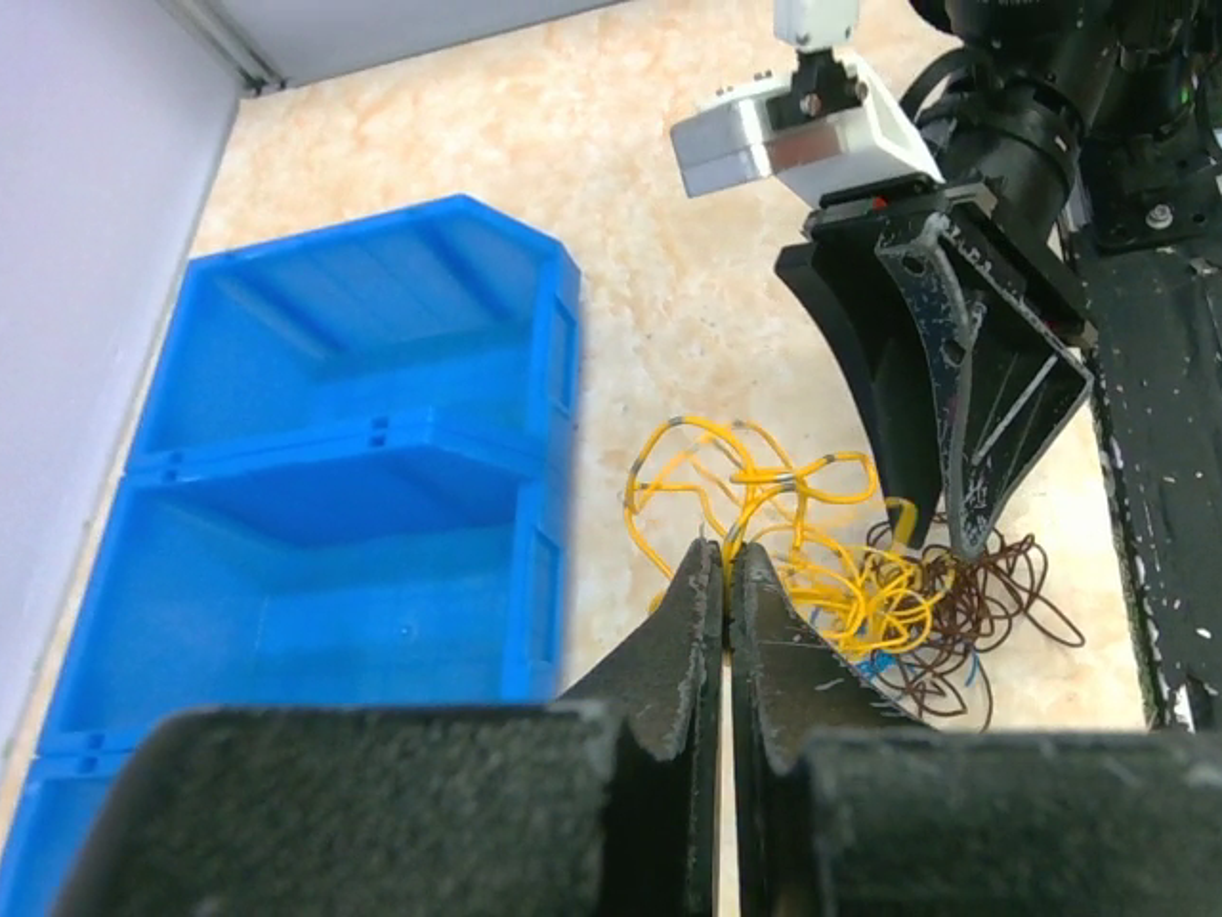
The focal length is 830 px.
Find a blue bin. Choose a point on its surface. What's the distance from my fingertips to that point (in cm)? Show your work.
Where the fingertips would meet: pixel (729, 566), depth ≈ 14.9 cm
Blue bin: pixel (331, 568), depth ≈ 53.5 cm
Forward = object depth - fingertip depth = 53.5 - 14.9 = 38.6 cm
Right of the fingertips ≈ -25.9 cm
Down from the fingertips ≈ 5.2 cm
Total distance = √(forward² + right² + down²) = √(38.6² + (-25.9)² + 5.2²) = 46.8 cm
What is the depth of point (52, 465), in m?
0.628
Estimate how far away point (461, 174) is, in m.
0.662
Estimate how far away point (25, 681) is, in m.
0.582
